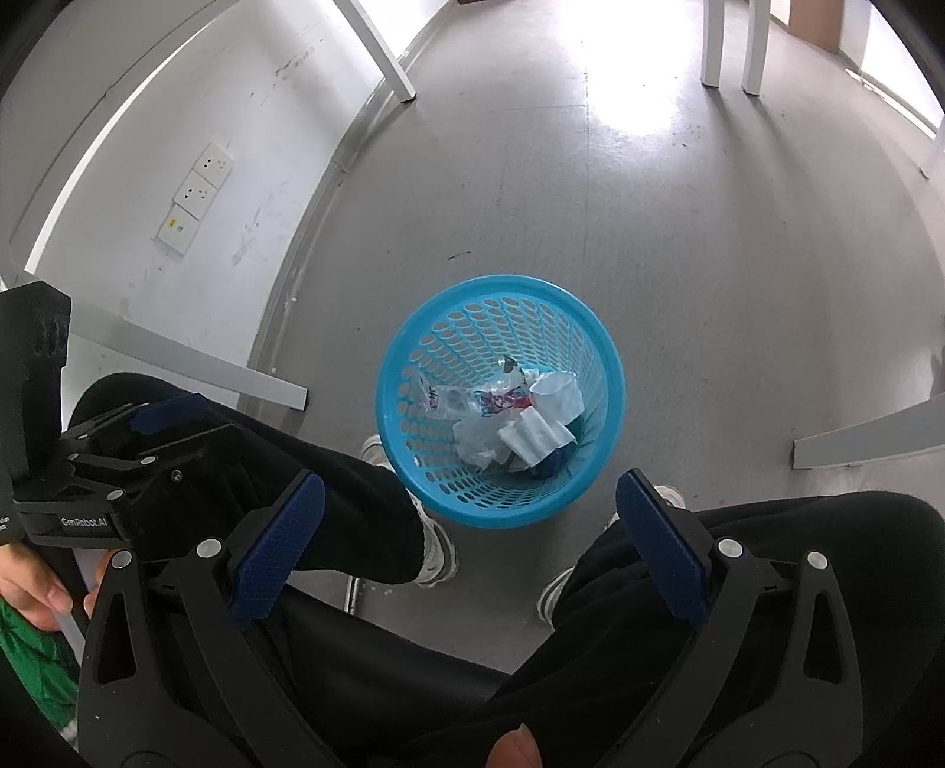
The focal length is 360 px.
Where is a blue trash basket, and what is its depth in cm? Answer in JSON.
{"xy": [454, 339], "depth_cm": 47.6}
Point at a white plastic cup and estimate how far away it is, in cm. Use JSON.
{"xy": [556, 396], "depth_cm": 48.6}
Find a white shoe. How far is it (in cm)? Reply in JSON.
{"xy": [441, 561], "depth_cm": 52.3}
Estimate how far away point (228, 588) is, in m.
0.06
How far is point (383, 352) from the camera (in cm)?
71.5
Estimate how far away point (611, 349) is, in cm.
33.4
